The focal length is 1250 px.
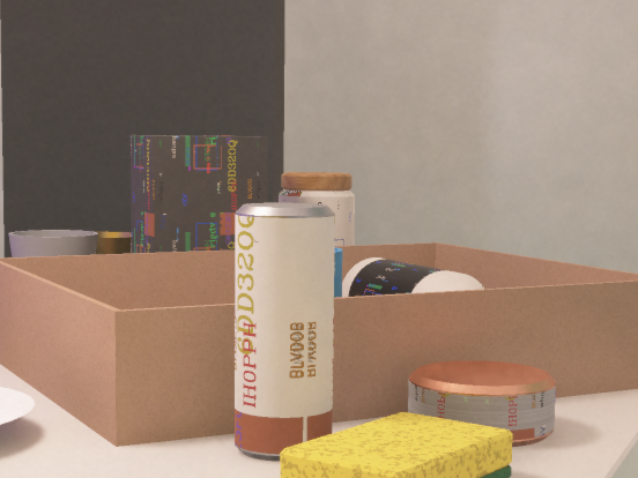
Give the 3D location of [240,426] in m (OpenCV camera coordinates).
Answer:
(-0.041, 0.100, 0.663)

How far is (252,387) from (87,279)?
35.5 centimetres

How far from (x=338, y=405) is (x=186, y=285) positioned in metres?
0.298

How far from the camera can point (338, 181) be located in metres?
1.123

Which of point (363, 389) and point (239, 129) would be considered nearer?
point (363, 389)

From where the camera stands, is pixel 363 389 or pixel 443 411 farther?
pixel 363 389

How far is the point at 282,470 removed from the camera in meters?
0.585

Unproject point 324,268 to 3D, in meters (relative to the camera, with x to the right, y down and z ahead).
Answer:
(0.003, 0.015, 0.654)

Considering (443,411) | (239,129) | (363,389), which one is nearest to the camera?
(443,411)

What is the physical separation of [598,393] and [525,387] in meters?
0.168

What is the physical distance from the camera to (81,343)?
28.94 inches

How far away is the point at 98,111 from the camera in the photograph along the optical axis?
2.375 metres

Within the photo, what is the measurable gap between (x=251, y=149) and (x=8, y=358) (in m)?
0.270

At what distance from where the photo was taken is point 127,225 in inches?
93.29

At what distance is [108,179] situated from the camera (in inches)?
93.65

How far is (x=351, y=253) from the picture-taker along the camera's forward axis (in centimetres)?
108.1

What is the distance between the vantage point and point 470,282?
3.053 ft
